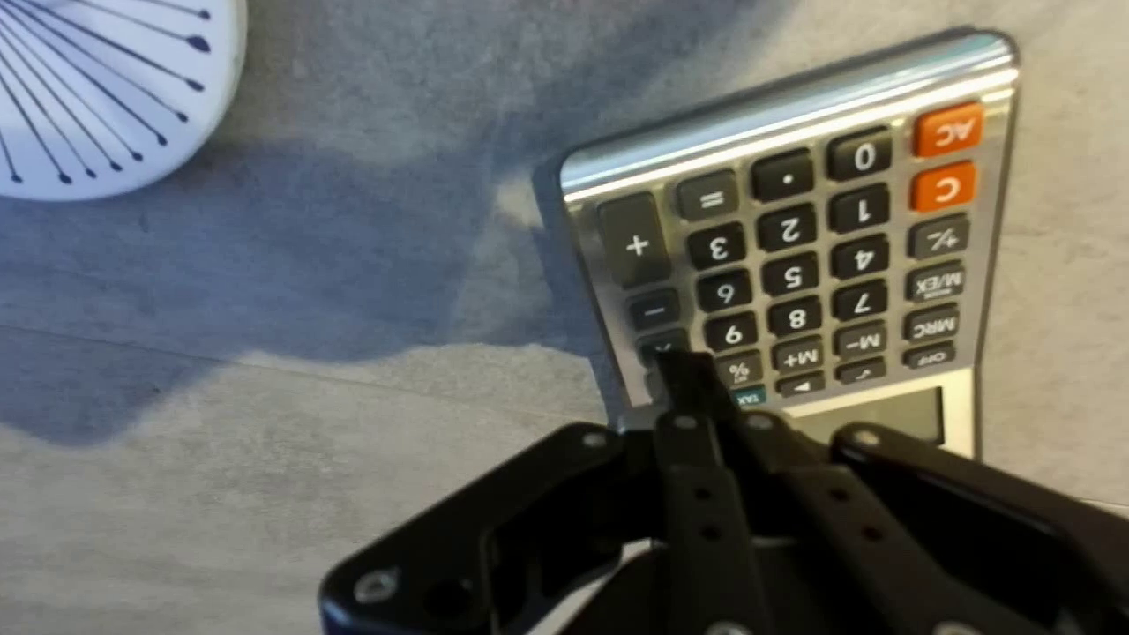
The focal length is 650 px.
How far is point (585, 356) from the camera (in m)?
0.196
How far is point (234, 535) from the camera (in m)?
0.248
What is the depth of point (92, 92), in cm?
13.5
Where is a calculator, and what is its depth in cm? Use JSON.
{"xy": [797, 276], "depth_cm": 16.3}
